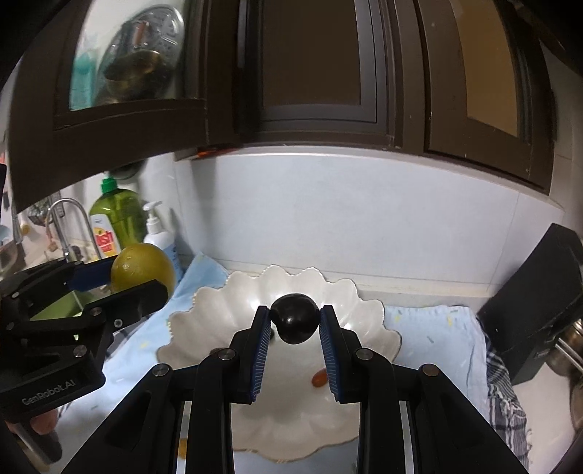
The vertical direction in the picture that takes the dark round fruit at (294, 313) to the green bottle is up.
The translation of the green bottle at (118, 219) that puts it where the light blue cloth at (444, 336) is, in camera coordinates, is 20.9 inches right, 7.3 inches down and 0.7 inches back.
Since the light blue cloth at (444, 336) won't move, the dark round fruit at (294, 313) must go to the right in the image to meet it.
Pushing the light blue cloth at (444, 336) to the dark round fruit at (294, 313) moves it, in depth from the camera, closer
